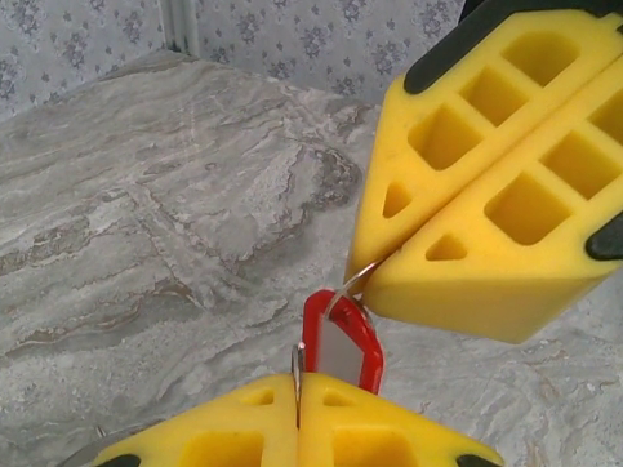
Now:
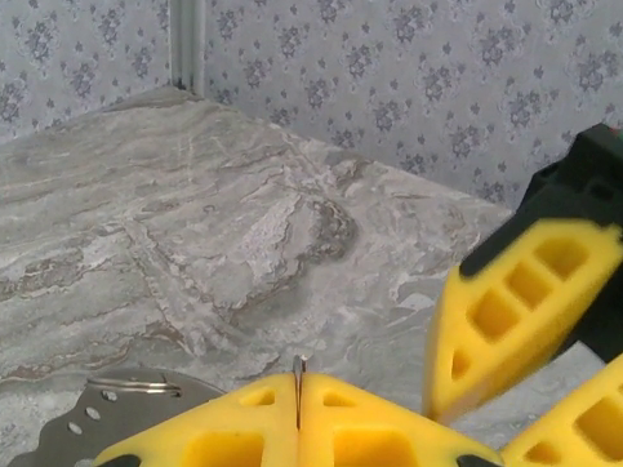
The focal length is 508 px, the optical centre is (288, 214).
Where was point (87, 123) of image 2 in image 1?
[83, 93]
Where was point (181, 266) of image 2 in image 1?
[186, 224]
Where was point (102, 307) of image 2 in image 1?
[111, 269]
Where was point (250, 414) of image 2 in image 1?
on the gripper
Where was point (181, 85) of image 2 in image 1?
[175, 48]
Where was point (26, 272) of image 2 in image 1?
[35, 242]
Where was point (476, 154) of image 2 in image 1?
hidden
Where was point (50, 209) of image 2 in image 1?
[54, 180]
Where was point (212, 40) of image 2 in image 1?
out of view
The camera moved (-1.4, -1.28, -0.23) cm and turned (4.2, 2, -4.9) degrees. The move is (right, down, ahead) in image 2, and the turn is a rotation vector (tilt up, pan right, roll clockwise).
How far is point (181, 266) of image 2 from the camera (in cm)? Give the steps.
Match in image 1: (186, 224)
Lens distortion: small
With the camera's turn undone = (186, 224) rotated by (-4.2, -2, 4.9) degrees = (165, 252)
Parallax in x = 165 - 181 = -16 px
Pixels from centre = 165 - 288 = -123 px
Depth = (focal length × move right - pixels from centre × move ahead) / parallax = (508 × (-1.4) - (-123) × (-0.23)) / (-16) = (-711.2 - 28.29) / (-16) = -739.49 / (-16) = 46.2 cm
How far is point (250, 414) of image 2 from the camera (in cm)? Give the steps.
Match in image 1: it moves with the camera, so can't triangulate
Depth by eye ≈ 7.5 cm
